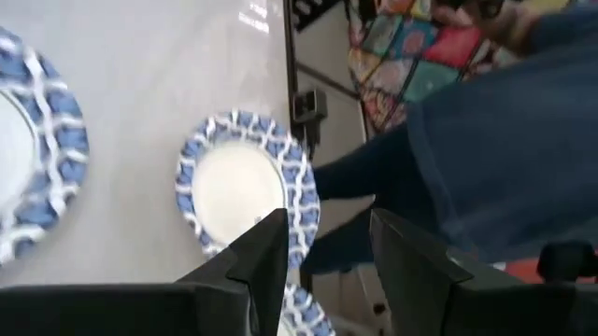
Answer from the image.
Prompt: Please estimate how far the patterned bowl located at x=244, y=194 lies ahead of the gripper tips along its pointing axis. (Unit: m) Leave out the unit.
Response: 0.218

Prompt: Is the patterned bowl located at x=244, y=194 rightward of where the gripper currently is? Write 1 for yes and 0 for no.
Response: 0

